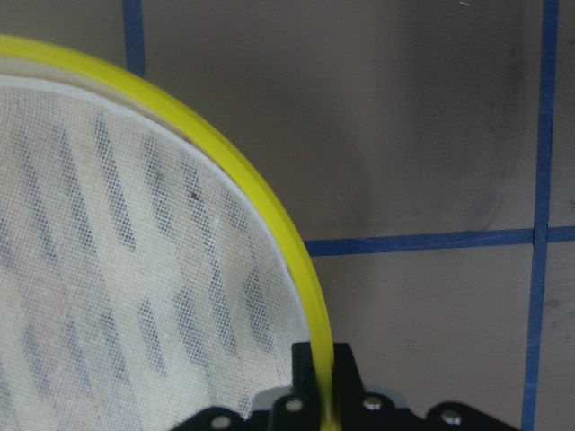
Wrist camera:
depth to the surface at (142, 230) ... 162 millimetres
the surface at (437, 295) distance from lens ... 267 millimetres
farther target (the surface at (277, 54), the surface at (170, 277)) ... The surface at (277, 54)
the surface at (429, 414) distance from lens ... 108 millimetres
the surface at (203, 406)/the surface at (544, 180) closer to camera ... The surface at (203, 406)
